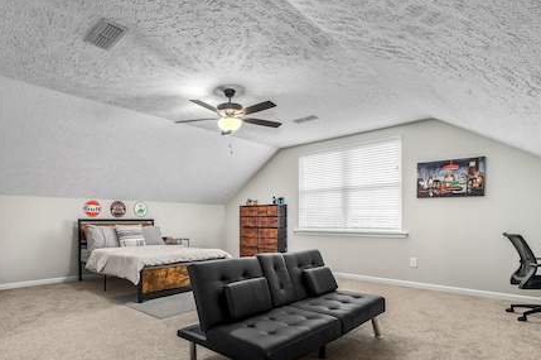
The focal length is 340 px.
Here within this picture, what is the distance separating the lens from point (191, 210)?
7.59 meters

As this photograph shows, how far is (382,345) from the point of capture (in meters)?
2.98

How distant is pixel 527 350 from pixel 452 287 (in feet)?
7.64

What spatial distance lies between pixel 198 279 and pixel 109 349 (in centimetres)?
116

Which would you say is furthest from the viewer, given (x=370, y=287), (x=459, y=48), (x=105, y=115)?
(x=370, y=287)

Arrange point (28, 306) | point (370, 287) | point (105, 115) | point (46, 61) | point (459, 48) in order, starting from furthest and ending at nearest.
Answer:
1. point (370, 287)
2. point (105, 115)
3. point (28, 306)
4. point (46, 61)
5. point (459, 48)

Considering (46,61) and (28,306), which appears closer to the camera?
(46,61)

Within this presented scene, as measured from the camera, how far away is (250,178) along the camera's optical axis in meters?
7.90

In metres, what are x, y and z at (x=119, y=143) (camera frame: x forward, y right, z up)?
(5.11, -2.41, 0.58)

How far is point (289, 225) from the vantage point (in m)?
7.15

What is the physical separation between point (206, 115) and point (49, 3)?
282 cm

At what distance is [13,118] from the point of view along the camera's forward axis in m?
3.87

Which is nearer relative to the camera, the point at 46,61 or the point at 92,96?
the point at 46,61

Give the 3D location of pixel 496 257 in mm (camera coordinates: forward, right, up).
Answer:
(5114, 3039, -1097)

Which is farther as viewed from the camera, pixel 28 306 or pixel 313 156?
pixel 313 156

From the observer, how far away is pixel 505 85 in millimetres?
2772

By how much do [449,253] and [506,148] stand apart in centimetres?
160

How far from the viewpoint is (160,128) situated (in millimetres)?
5241

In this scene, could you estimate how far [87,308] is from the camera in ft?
12.3

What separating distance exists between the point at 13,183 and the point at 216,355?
4387mm

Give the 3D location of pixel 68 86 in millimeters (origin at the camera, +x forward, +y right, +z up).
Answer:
(3699, -2337, 1077)

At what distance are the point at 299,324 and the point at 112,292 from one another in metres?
3.52

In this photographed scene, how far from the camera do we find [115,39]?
2861 millimetres
